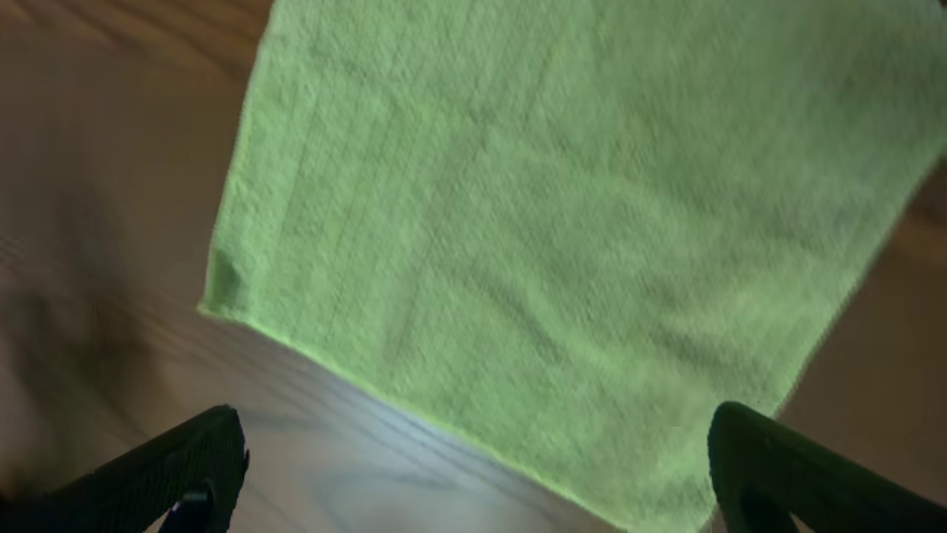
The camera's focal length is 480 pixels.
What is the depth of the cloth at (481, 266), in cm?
24.8
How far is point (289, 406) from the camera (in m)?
0.294
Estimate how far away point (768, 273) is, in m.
0.204
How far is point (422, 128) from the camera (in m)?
0.243
